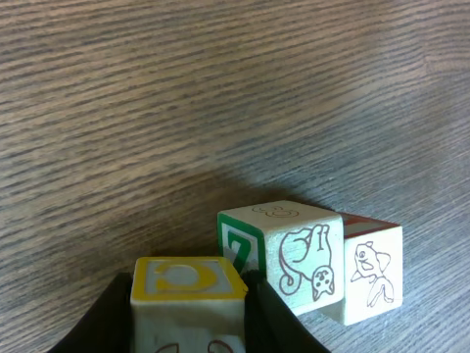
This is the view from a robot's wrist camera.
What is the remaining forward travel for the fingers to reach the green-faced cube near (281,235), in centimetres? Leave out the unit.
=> 0.5
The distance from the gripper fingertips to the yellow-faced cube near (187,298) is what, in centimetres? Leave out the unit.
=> 2.0
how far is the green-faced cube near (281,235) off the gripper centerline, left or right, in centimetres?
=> 2.7 right
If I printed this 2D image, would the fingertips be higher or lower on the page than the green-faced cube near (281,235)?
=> lower
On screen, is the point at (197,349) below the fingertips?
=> yes
